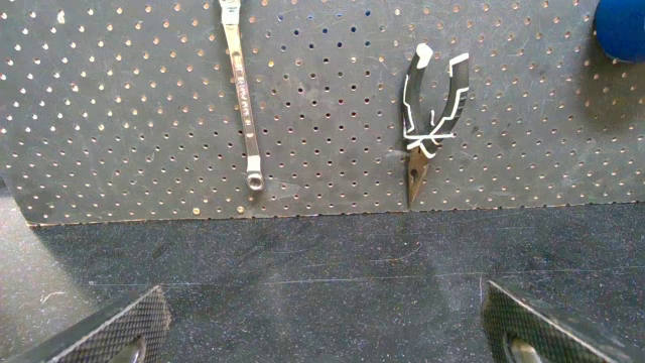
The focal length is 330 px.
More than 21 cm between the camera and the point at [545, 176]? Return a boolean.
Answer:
true
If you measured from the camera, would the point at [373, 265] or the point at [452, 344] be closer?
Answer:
the point at [452, 344]
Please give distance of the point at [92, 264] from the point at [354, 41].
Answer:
33.7 cm
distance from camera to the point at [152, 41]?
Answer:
29.7 cm
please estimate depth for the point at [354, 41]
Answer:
29.5 cm
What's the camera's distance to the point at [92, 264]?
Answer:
32.7 cm
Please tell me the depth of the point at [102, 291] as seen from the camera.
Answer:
29.6 cm
